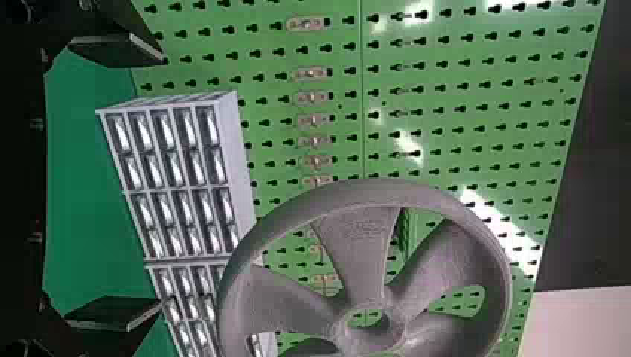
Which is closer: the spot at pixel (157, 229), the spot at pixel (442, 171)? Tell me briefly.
The spot at pixel (157, 229).

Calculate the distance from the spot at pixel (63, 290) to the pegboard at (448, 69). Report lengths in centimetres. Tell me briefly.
Close to 81.5 centimetres.

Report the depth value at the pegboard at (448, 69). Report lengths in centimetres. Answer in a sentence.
The depth is 68.9 centimetres.

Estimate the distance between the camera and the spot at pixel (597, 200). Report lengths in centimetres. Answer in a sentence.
It's roughly 89.3 centimetres from the lens.

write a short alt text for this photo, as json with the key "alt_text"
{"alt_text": "a grey spoked wheel and a pale slotted rack in front of a green perforated board"}

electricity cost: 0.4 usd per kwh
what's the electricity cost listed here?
it's listed as 0.4 usd per kwh.

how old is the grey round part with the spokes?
i can't tell its age from a photo.

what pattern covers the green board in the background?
rows of small dark keyhole-shaped holes

